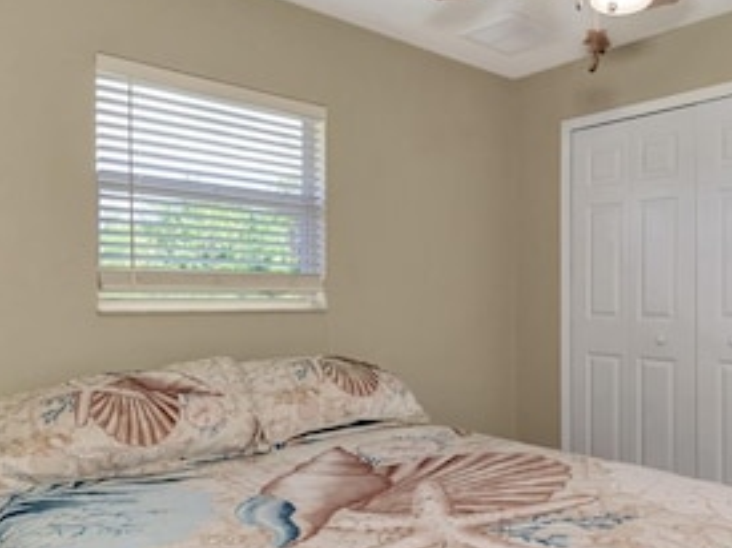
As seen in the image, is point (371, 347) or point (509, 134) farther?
point (509, 134)

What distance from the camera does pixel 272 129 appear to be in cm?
329

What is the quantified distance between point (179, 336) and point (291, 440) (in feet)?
2.28

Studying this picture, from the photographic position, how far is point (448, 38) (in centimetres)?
361

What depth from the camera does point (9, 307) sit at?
2.74 meters

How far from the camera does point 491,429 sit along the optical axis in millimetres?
3979

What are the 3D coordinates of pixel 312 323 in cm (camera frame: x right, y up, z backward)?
(-20, -23, -336)

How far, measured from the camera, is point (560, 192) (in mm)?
3889

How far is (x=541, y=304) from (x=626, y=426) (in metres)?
0.87

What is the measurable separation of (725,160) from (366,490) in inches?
89.9

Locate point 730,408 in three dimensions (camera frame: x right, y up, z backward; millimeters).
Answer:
(1696, -627, -2994)

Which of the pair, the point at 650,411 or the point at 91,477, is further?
the point at 650,411

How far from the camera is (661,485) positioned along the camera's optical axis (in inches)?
68.4

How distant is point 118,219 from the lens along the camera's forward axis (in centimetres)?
294

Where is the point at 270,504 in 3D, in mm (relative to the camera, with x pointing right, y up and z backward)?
(-218, -583, -1878)

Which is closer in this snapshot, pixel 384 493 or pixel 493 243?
pixel 384 493

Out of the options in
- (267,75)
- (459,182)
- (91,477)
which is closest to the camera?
(91,477)

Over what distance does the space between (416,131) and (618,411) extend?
1814 mm

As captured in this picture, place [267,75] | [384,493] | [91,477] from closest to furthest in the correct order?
[384,493]
[91,477]
[267,75]

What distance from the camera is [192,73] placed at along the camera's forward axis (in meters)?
3.10

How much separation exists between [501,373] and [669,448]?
110 centimetres

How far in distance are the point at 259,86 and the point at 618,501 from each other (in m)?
2.35

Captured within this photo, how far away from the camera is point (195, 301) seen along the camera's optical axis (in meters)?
3.08
